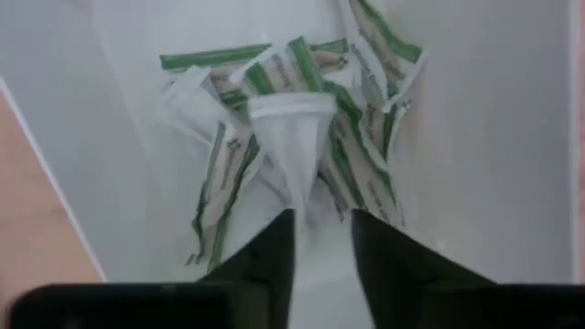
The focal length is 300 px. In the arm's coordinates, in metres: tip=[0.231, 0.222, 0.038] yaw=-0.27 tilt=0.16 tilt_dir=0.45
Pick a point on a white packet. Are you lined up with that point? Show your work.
White packet: pixel (390, 58)
Where the gripper would land: (308, 191)
Gap right in the image ~ 0.032 m
Gap up in the image ~ 0.059 m
Image right, in the arm's axes = (cos(yaw), sin(yaw)) = (cos(-0.27), sin(-0.27)) = (0.964, -0.267)
Image up, in the arm's axes = (-sin(yaw), cos(yaw)) = (0.267, 0.964)
Move = gap right * image right + gap up * image up = 0.032 * (0.964, -0.267) + 0.059 * (0.267, 0.964) = (0.047, 0.048) m
Goal = tip + move = (0.231, 0.222) + (0.047, 0.048) = (0.278, 0.270) m
Length of the move = sqrt(0.047**2 + 0.048**2) = 0.067 m
Lined up (within 0.02 m)? 0.067 >= 0.02, so no
